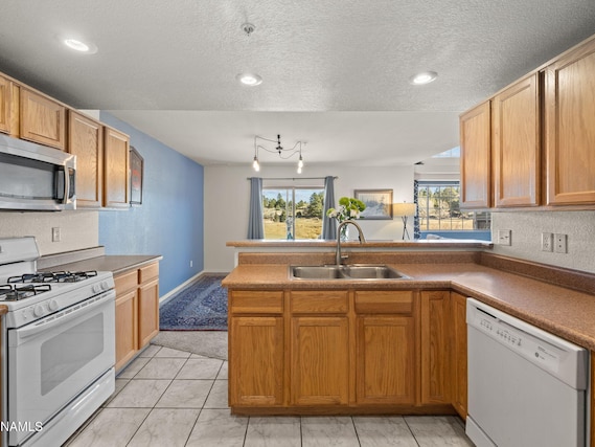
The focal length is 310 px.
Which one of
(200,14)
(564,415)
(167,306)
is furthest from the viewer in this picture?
(167,306)

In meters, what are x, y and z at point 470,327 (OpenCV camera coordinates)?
(0.94, 0.56, 1.70)

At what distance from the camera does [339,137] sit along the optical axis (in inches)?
178

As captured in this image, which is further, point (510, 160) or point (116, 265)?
point (116, 265)

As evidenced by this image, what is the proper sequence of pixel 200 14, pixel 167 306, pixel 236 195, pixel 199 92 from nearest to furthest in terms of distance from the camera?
pixel 200 14
pixel 199 92
pixel 167 306
pixel 236 195

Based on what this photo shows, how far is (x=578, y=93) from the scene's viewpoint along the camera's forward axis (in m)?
1.38

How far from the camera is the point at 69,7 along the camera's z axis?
135 cm

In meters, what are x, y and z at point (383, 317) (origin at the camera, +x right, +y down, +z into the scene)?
(0.53, 0.58, 1.93)

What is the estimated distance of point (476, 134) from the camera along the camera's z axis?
2.08 m

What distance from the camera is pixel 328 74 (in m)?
2.02

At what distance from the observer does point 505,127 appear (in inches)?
71.7

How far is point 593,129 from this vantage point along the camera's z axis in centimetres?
130

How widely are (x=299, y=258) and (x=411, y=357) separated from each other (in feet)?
3.53

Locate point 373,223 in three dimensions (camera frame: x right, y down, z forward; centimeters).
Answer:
(173, 0, 705)

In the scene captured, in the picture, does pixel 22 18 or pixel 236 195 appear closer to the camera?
pixel 22 18

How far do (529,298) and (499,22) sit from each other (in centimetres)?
134

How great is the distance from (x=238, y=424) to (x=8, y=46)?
2.53 m

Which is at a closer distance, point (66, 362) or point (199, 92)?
point (66, 362)

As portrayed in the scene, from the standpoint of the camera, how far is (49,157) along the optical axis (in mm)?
1958

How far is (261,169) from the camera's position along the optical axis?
6.85 metres

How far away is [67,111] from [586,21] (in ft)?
10.1

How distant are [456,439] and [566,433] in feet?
2.72

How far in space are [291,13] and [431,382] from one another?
85.7 inches
